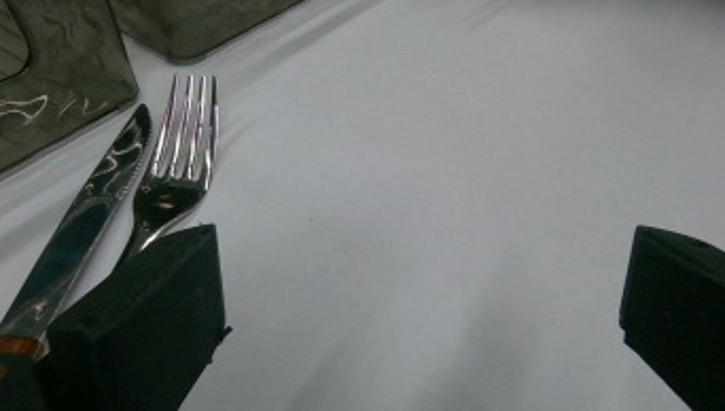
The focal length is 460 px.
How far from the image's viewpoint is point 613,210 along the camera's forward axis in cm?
18.3

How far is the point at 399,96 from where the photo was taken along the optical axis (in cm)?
21.9

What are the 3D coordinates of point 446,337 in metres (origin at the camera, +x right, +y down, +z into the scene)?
(0.026, 0.041, 0.141)

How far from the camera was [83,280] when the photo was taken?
0.144 metres

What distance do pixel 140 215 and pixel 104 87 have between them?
61 mm

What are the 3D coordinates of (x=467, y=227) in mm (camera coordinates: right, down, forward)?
(39, 8, 171)

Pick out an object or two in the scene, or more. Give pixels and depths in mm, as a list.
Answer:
- knife [81, 236]: 151 mm
- fork [177, 164]: 179 mm

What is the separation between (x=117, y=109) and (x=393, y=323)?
0.472 feet

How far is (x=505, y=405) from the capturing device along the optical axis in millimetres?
129

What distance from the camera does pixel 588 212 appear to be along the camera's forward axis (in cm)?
18.1

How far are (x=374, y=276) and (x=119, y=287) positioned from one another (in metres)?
0.092

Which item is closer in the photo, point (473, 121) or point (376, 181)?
point (376, 181)

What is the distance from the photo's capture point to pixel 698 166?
0.674 feet

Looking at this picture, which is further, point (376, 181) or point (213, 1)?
point (213, 1)

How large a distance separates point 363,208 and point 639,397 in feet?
0.354

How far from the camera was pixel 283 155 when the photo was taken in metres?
0.187

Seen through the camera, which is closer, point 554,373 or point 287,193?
point 554,373

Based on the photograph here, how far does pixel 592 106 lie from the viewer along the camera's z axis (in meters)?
0.228
